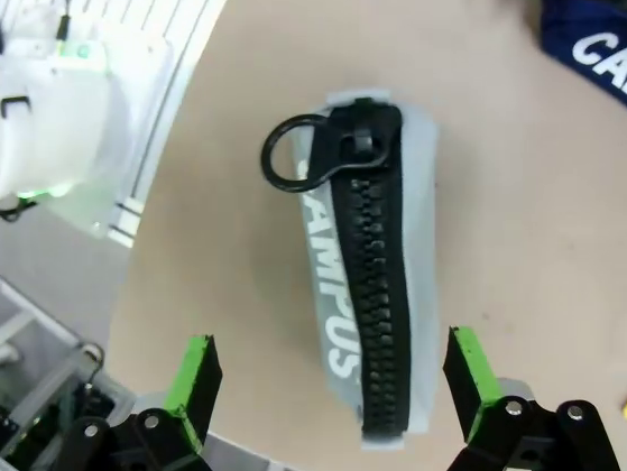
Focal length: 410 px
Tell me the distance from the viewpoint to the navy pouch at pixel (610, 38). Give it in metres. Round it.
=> 0.18 m
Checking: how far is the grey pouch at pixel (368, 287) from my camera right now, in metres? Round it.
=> 0.19 m
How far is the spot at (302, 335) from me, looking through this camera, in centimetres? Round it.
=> 30 cm
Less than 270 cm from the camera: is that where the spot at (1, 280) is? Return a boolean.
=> true
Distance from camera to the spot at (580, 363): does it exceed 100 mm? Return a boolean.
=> true
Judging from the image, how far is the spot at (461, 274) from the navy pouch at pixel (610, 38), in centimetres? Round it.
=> 19 cm
